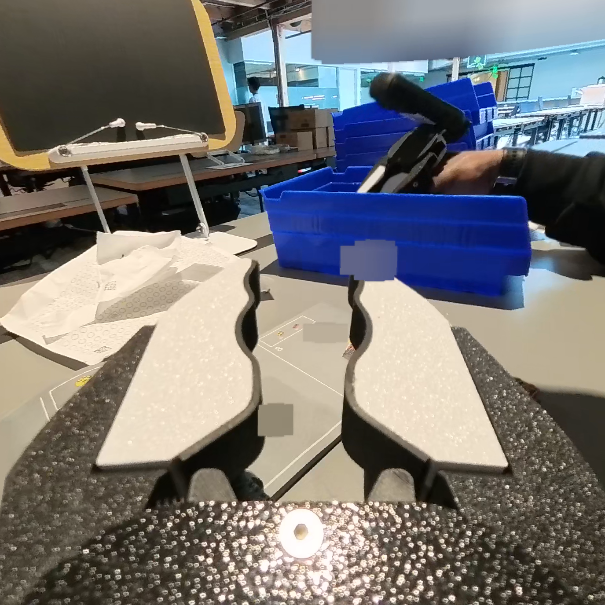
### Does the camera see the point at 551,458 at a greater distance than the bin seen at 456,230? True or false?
False.

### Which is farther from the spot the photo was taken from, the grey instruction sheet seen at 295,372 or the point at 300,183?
point at 300,183

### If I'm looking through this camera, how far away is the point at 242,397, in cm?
7.4

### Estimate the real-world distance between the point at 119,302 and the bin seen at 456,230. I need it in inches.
13.1

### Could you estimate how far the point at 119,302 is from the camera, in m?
0.340

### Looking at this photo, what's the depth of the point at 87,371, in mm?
221

